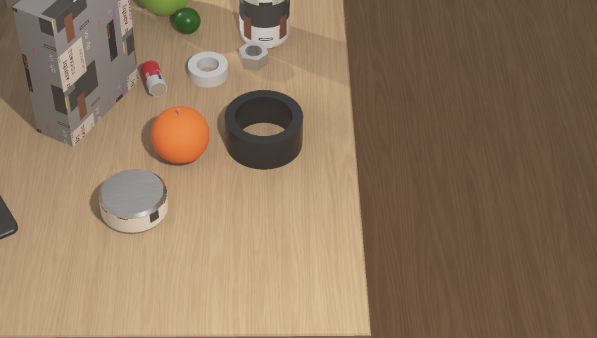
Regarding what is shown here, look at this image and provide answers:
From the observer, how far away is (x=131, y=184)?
55.06 inches

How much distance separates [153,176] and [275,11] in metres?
0.335

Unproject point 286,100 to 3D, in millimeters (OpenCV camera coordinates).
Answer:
(-17, -92, 1495)

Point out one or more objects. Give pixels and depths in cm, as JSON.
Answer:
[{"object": "nut", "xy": [253, 55], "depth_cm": 163.2}]

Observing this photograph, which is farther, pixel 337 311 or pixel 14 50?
pixel 14 50

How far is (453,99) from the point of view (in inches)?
101.16

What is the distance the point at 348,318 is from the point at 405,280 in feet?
2.968

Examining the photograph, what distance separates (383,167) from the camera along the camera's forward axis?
241.1 cm

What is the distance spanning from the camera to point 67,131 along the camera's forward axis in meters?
1.475

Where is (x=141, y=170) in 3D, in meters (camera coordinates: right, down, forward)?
(-0.200, 0.001, 1.416)

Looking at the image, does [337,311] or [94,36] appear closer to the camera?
[337,311]

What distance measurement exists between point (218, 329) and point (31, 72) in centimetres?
42.3

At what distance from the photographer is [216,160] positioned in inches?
58.30

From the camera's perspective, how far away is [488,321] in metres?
2.127

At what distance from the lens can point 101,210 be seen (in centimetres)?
139.3

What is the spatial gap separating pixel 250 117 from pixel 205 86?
102mm

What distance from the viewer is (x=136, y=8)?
1706mm

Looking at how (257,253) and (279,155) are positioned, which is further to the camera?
(279,155)
